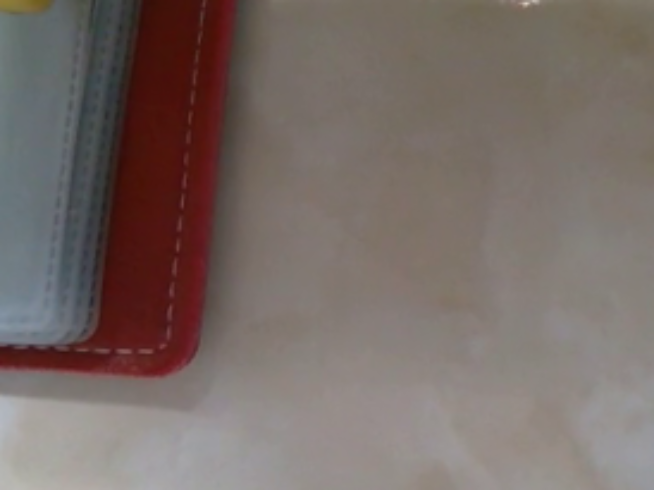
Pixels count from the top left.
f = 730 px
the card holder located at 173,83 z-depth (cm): 10.4
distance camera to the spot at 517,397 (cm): 9.0
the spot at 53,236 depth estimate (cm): 9.4
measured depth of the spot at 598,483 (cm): 8.6
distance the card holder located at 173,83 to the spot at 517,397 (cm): 6.3
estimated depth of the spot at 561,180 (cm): 9.4
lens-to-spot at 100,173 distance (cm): 9.8
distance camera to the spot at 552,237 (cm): 9.3
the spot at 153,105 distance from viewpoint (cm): 10.3
